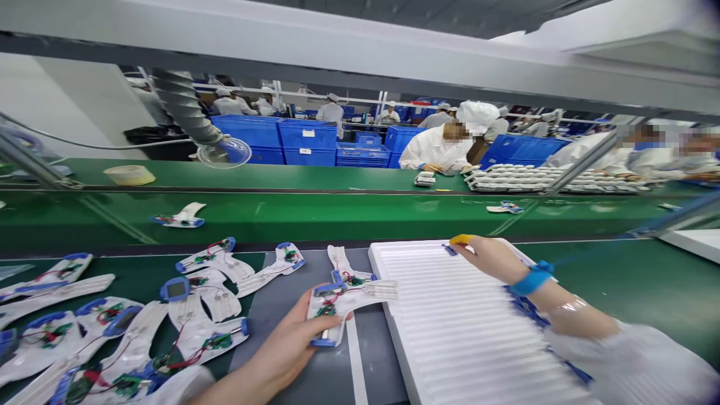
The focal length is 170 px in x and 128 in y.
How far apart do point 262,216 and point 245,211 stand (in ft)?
0.273

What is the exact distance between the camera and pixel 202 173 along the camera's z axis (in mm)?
938

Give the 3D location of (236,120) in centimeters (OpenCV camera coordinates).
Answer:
(-101.3, -97.6, 151.7)

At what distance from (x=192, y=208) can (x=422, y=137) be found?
1.276 metres

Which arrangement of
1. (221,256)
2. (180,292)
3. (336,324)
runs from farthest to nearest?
(221,256), (180,292), (336,324)

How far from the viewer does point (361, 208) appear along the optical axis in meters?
1.191

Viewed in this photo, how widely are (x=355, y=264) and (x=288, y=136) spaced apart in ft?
5.899

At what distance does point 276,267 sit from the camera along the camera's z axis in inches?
15.17

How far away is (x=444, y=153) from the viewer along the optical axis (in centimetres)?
120.0

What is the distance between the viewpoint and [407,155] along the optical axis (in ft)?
4.124

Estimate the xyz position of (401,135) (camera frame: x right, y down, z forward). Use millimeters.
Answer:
(524, -992, 1872)

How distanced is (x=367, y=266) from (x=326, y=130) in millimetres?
1787

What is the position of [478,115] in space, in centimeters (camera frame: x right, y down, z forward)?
(63.9, -60.3, 89.0)

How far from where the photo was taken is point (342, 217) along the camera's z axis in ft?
3.797

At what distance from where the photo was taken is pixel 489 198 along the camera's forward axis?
3.045 ft

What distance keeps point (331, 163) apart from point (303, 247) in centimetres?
178.8

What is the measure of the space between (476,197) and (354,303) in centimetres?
97.6

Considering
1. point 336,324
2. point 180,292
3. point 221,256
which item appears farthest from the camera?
point 221,256

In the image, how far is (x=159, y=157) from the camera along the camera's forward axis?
1.637 metres

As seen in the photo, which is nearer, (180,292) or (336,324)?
(336,324)

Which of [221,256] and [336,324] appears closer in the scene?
[336,324]

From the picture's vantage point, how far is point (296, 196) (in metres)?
0.966
